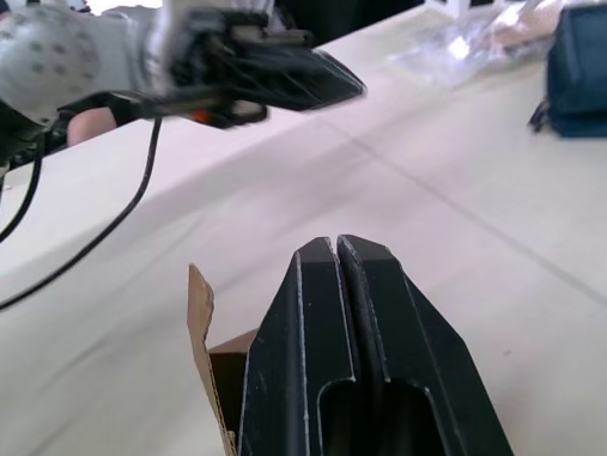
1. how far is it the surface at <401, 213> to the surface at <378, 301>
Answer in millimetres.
My estimate is 289 millimetres.
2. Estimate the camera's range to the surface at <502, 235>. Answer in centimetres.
Somewhere near 31.5 centimetres.
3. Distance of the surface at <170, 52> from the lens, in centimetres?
26.3 centimetres.
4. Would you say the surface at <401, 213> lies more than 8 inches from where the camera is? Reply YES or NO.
YES
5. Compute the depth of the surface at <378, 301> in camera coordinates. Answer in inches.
Its depth is about 2.7 inches.
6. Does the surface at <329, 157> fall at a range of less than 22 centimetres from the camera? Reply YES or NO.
NO
